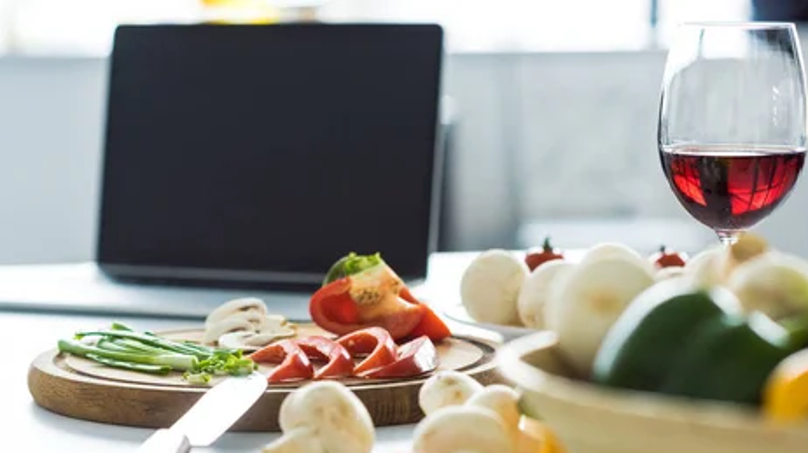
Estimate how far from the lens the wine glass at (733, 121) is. The wine glass at (733, 121) appears at a camera distance of 141.1 centimetres.
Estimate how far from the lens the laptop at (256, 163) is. The laptop at (256, 163) appears at a camera distance of 190.2 centimetres.
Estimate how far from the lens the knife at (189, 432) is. The knife at (189, 432) appears at a camera distance of 118.6 centimetres.
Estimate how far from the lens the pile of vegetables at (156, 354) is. The pile of vegetables at (156, 354) appears at a camera distance of 134.5 centimetres.
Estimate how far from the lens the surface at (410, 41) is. The surface at (410, 41) appears at a camera distance of 187.4 centimetres.
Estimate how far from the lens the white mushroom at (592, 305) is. The white mushroom at (592, 305) appears at a camera distance of 103.3 centimetres.
